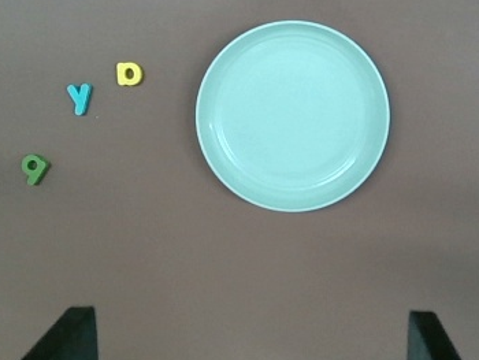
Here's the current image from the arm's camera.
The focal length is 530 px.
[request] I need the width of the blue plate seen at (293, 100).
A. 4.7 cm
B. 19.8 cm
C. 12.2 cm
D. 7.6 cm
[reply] B.
